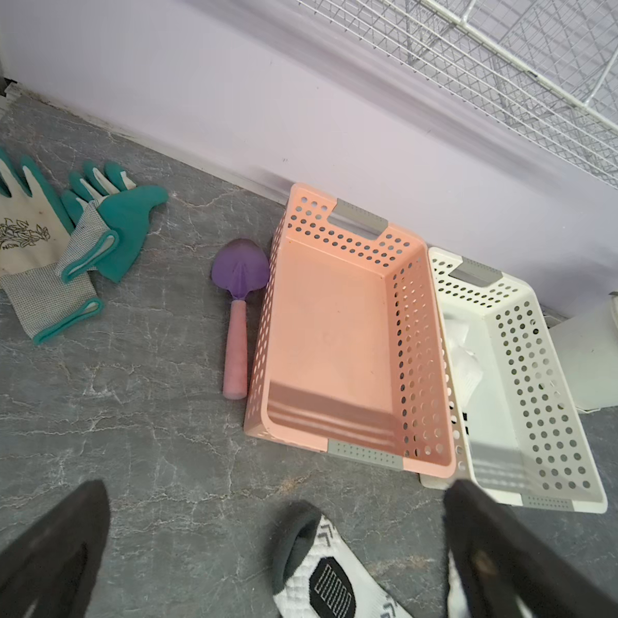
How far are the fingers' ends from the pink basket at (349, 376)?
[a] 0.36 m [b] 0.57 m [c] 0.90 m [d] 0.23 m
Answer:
[a] 0.36 m
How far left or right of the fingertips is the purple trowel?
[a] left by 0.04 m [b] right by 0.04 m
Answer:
[a] left by 0.04 m
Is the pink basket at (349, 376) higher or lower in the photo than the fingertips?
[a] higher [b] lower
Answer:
[a] higher
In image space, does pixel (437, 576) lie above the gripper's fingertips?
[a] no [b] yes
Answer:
[a] no
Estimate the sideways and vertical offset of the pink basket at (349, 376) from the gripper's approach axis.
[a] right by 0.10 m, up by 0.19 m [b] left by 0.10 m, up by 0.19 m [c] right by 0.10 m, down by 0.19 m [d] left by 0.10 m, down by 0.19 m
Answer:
[c] right by 0.10 m, down by 0.19 m
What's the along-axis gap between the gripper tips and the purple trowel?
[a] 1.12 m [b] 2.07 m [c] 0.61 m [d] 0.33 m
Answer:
[d] 0.33 m
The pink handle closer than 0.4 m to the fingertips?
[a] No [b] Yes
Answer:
[b] Yes
